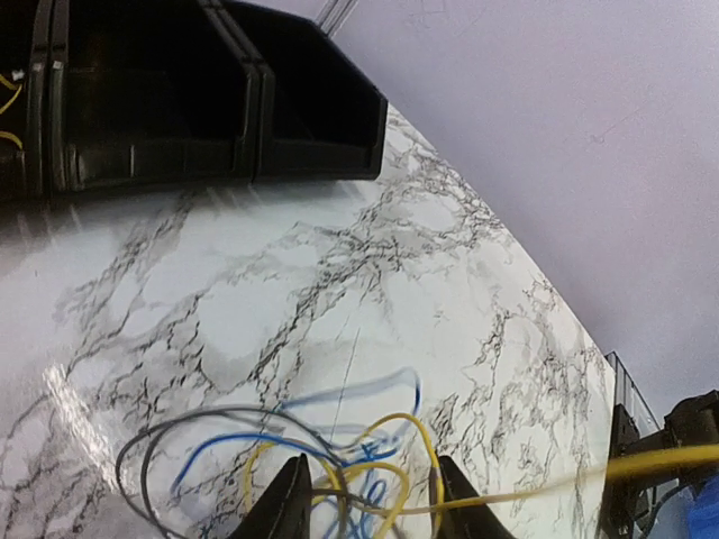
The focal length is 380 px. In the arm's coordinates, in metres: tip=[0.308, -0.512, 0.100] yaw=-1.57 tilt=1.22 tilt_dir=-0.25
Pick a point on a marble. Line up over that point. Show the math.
Marble: at (158, 305)
Going straight down, the gripper lands at: (262, 498)
Error right in the picture ≈ -0.069 m
Error up in the picture ≈ 0.081 m
Picture right, in the arm's axes = (cos(yaw), sin(yaw)) = (cos(-1.57), sin(-1.57)) = (0.001, -1.000)
Picture up, in the arm's axes = (-sin(yaw), cos(yaw)) = (1.000, 0.001)
Move = error right * picture right + error up * picture up = -0.069 * (0.001, -1.000) + 0.081 * (1.000, 0.001) = (0.081, 0.069) m
New position = tip + move = (0.308, -0.512) + (0.081, 0.069) = (0.389, -0.443) m
Distance to move = sqrt(0.081^2 + 0.069^2) = 0.106 m
Lined up to begin with (within 0.02 m)? 0.106 >= 0.02, so no
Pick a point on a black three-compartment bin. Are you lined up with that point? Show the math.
Black three-compartment bin: at (146, 92)
Going straight down, the gripper lands at: (262, 498)
Error right in the picture ≈ -0.156 m
Error up in the picture ≈ 0.250 m
Picture right, in the arm's axes = (cos(yaw), sin(yaw)) = (cos(-1.57), sin(-1.57)) = (0.001, -1.000)
Picture up, in the arm's axes = (-sin(yaw), cos(yaw)) = (1.000, 0.001)
Move = error right * picture right + error up * picture up = -0.156 * (0.001, -1.000) + 0.250 * (1.000, 0.001) = (0.250, 0.156) m
New position = tip + move = (0.308, -0.512) + (0.250, 0.156) = (0.558, -0.356) m
Distance to move = sqrt(0.250^2 + 0.156^2) = 0.295 m
Lined up (within 0.02 m)? 0.295 >= 0.02, so no
